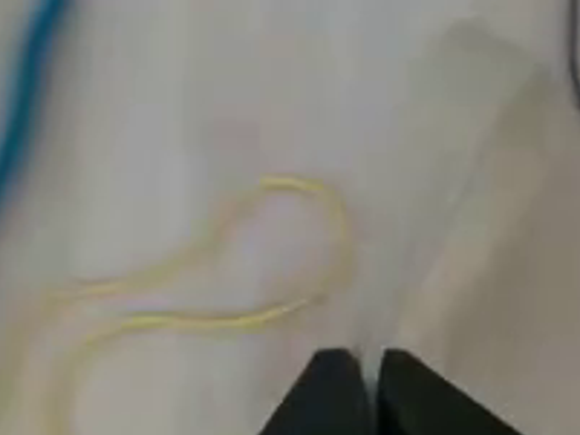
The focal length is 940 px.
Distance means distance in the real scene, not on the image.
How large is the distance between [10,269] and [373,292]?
0.305ft

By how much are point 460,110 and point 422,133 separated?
0.01 metres

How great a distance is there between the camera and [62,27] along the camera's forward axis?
0.24 m

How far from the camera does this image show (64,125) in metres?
0.24

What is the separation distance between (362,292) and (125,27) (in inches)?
3.48

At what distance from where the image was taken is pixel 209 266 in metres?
0.23

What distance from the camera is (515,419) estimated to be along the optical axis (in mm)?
222

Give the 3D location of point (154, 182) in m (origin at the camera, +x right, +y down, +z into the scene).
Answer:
(-0.034, -0.009, 0.233)

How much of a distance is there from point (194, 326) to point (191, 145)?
0.04 meters

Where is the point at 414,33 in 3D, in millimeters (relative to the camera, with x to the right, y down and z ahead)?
(29, -44, 223)

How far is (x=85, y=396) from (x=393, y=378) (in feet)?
0.51

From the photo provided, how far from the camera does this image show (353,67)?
0.739 feet

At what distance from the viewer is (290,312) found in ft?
0.75

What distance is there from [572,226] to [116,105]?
114 millimetres

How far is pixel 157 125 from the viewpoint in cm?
23.2

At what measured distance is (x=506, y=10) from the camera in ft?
0.72

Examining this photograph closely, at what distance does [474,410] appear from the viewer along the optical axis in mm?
88

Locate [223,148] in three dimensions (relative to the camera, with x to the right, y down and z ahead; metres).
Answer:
(-0.016, -0.017, 0.230)
